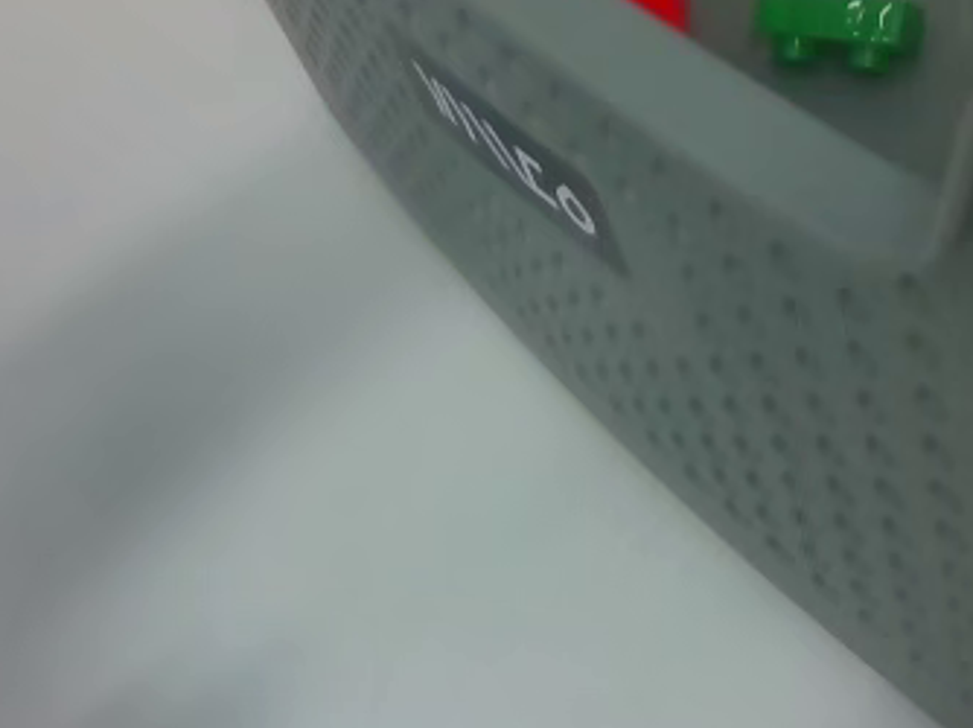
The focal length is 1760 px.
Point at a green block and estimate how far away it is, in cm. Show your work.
Location: (814, 24)
Opposite edges: (756, 21), (921, 40)
Span in the image = sqrt((921 - 756)^2 + (40 - 21)^2) = 166 px
Actual span: about 3.3 cm
Distance = focal length * actual span / span in the image = 1760 * 3.3 / 166 = 35.0 cm
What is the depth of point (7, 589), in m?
0.38
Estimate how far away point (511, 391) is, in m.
0.36
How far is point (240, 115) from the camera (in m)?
0.42
